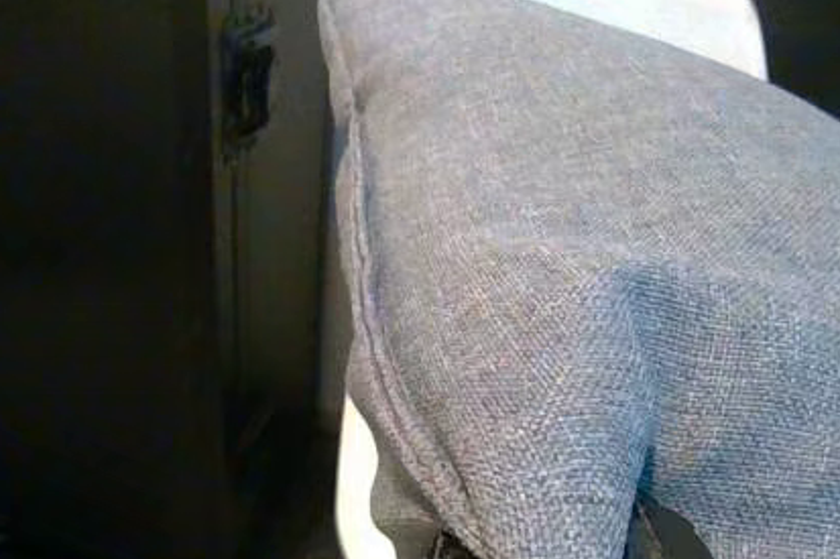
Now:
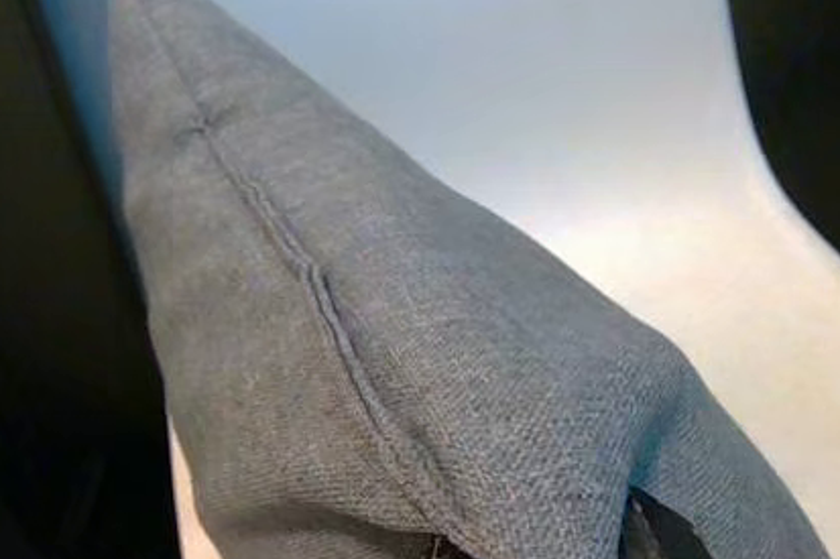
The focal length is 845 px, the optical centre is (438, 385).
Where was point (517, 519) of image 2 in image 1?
moved
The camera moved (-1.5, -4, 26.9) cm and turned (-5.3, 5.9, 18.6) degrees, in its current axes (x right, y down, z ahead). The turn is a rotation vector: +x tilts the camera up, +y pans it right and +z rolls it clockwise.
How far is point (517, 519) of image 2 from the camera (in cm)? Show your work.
Match in image 1: it moved, so can't triangulate
Estimated depth ≈ 8.4 cm
